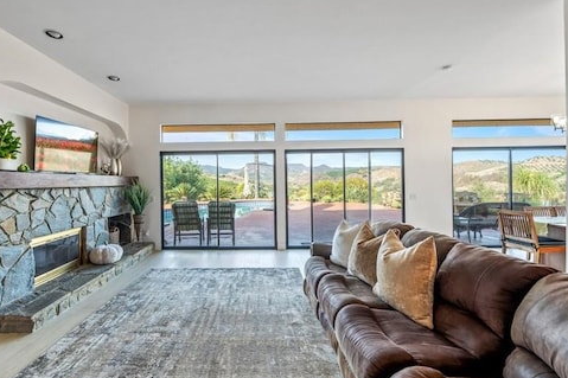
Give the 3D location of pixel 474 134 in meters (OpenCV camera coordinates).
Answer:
(3.58, -1.04, 6.51)

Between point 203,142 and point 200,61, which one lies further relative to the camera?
point 203,142

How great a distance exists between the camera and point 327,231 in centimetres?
649

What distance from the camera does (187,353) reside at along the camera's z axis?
97.1 inches

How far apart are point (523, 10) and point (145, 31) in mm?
3527

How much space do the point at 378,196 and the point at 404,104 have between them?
1.79m

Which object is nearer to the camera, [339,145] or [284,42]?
[284,42]

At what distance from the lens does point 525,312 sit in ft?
5.08

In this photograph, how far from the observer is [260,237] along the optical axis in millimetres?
6453

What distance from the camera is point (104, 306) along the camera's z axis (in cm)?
330

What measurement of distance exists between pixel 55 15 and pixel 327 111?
181 inches

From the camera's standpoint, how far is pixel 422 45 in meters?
3.78

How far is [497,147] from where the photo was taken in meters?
6.51

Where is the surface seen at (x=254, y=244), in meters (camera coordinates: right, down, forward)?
(-0.61, 1.10, 6.41)

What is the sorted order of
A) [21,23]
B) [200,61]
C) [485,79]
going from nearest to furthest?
1. [21,23]
2. [200,61]
3. [485,79]

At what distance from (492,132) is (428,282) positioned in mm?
5554

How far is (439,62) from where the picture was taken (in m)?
4.36

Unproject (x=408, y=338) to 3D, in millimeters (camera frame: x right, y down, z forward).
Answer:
(674, 820, 1873)

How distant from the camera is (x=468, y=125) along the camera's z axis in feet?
21.4

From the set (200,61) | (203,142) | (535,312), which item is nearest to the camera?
(535,312)

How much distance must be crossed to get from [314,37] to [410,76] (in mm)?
2128

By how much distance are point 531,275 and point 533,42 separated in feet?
11.2
